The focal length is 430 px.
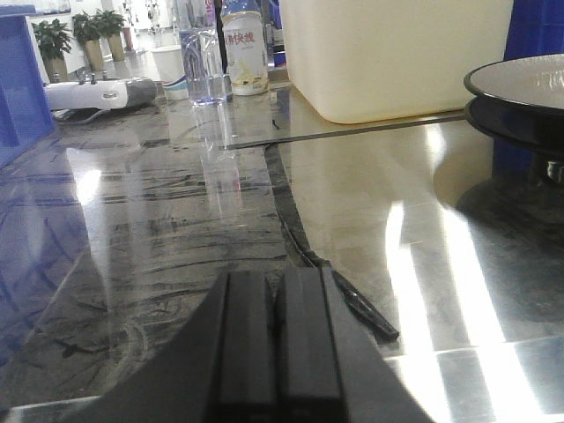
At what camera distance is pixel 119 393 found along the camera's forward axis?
0.068 metres

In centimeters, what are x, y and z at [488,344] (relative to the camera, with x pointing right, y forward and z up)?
(10.0, 20.2, -7.0)

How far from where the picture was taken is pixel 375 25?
47.0cm

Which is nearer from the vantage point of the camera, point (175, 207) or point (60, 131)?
point (175, 207)

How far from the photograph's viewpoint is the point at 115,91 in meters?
0.652

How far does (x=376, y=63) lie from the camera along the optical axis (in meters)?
0.491

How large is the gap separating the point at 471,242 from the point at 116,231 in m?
0.256

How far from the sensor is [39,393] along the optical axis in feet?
0.663

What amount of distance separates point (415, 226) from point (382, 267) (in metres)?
0.055

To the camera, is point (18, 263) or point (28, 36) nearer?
point (18, 263)

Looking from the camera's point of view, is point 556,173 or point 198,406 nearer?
point 198,406

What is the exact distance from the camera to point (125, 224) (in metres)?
0.349

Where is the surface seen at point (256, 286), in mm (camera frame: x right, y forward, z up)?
(-4, 102, -22)

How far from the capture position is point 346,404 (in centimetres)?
6.7

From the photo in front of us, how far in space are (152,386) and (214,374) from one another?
1.0 centimetres

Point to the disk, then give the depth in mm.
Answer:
(520, 84), 386 mm

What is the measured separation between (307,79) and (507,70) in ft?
0.875

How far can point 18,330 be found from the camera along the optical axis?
0.244m
